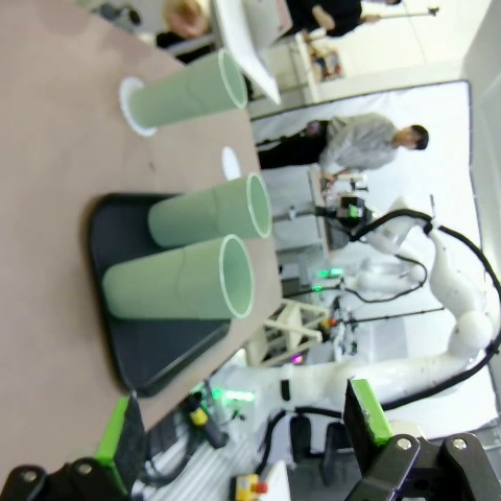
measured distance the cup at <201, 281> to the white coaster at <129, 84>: 35.5 cm
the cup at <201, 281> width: 7.4 cm
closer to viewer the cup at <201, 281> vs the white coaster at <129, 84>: the cup
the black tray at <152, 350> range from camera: 50.5 cm
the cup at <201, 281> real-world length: 17.3 cm
